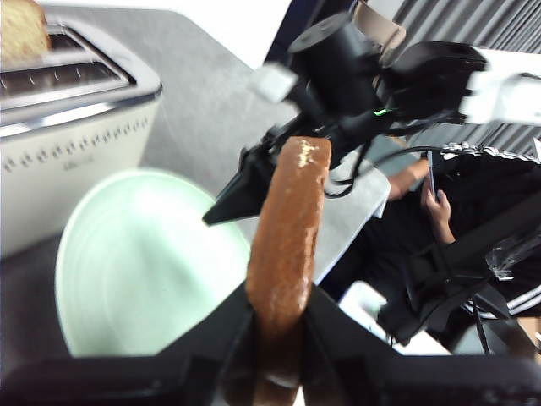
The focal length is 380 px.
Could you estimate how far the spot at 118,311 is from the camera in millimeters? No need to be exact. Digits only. 307
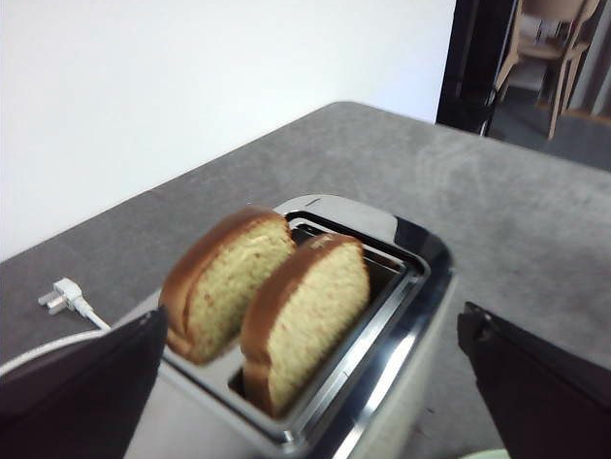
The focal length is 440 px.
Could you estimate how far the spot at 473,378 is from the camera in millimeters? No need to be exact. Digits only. 443
